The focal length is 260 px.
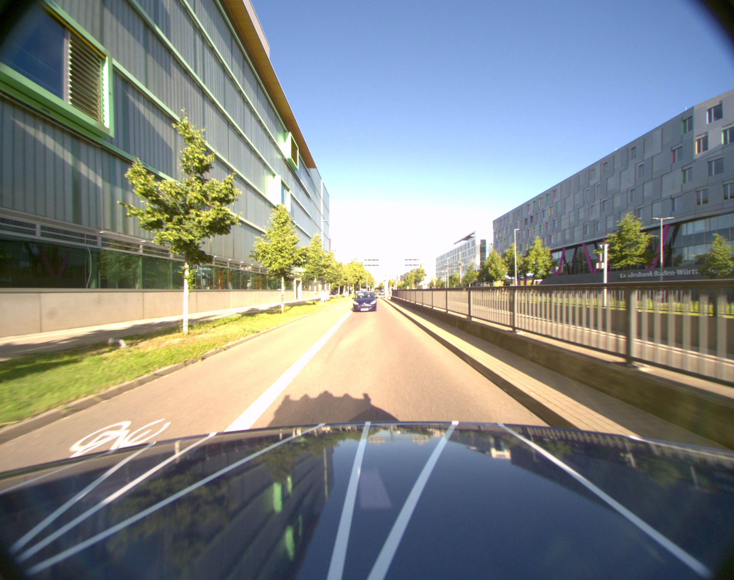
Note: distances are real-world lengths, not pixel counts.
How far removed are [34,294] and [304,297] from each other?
33240 mm

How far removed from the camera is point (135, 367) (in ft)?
18.1

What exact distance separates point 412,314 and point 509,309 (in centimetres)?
975

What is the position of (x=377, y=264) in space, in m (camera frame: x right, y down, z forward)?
(1.58, -4.88, 44.70)

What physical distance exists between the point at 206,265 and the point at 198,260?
595 millimetres

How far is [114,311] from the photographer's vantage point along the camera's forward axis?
10920 millimetres

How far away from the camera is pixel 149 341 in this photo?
8.20 metres

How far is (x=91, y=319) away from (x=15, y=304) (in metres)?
2.21

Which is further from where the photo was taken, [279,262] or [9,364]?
[279,262]

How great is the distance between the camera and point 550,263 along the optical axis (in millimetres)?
53491

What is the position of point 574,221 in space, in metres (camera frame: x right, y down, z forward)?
(47.48, -16.45, 59.26)

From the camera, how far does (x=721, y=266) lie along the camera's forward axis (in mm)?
26172

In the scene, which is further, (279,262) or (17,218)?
(279,262)

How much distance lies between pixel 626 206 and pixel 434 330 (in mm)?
60883

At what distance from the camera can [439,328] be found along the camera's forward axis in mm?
9779

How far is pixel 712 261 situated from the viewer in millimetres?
26909

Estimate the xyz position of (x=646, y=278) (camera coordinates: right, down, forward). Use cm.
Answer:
(4747, -239, 4398)

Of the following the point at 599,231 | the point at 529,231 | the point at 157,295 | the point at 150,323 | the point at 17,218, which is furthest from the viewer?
the point at 529,231

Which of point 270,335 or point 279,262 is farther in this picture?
point 279,262

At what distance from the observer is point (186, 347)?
756 centimetres

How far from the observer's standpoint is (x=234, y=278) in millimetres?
28745

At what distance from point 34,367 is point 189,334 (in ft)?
13.0

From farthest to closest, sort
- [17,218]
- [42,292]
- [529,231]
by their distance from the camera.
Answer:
[529,231] → [42,292] → [17,218]
